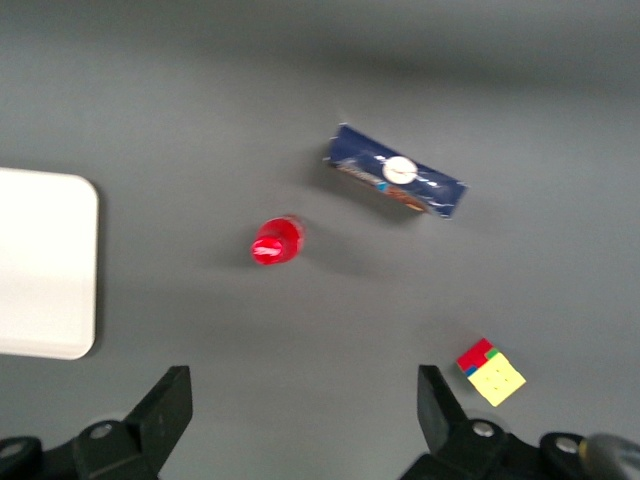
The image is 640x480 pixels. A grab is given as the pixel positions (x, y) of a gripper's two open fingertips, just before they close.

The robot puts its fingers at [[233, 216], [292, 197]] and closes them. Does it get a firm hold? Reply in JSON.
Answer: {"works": false, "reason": "misses"}

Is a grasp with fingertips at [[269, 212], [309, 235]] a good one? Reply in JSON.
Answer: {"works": false, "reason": "misses"}

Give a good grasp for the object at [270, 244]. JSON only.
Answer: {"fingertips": [[258, 212], [293, 279]]}

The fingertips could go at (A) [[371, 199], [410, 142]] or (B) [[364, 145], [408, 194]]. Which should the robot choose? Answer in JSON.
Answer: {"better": "A", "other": "too_narrow"}

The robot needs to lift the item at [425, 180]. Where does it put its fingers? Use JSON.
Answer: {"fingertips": [[382, 194], [404, 149]]}

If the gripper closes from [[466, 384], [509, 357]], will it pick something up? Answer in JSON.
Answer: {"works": true}

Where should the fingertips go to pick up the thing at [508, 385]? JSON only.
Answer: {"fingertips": [[466, 387], [508, 353]]}

